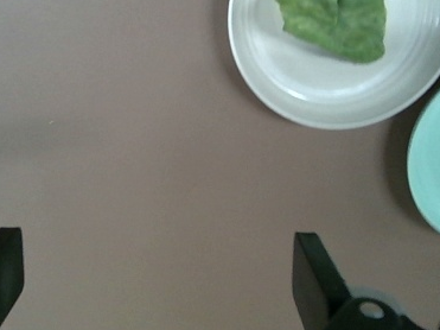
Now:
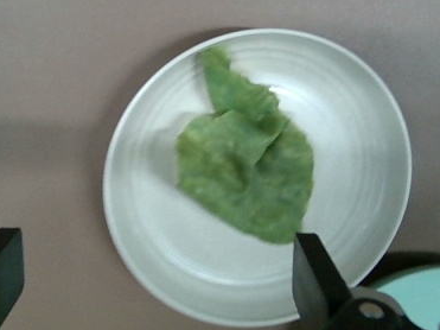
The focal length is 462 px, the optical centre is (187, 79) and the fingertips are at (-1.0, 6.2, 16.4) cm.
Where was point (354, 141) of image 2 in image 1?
out of view
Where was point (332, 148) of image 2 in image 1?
out of view
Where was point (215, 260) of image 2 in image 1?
[322, 84]
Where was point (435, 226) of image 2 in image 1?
out of view
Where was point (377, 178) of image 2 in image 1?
out of view
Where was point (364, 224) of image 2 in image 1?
[433, 33]
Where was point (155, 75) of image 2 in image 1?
out of view
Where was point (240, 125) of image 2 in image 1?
out of view
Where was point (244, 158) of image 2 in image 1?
out of view
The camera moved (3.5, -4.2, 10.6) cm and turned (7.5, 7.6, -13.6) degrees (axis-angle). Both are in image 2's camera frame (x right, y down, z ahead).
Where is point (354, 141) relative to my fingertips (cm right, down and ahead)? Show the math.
In image 1: out of view, so can't triangulate
Depth by eye ≈ 30.5 cm
Right of the camera = (x − centre x) × depth / focal length = (354 − 187) × 30.5 / 462 = 11.0 cm
Down from the camera = (y − centre y) × depth / focal length = (141 − 79) × 30.5 / 462 = 4.1 cm
From the fingertips = (right, down, depth) − fingertips = (11.0, 4.1, 30.5) − (-1.0, 6.2, 16.4) = (12.0, -2.1, 14.1) cm
Between the fingers? no
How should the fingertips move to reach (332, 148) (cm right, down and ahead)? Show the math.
In image 1: out of view, so can't triangulate
Depth by eye ≈ 30.7 cm
Right of the camera = (x − centre x) × depth / focal length = (332 − 187) × 30.7 / 462 = 9.6 cm
Down from the camera = (y − centre y) × depth / focal length = (148 − 79) × 30.7 / 462 = 4.6 cm
From the fingertips = (right, down, depth) − fingertips = (9.6, 4.6, 30.7) − (-1.0, 6.2, 16.4) = (10.6, -1.6, 14.3) cm
Between the fingers? no
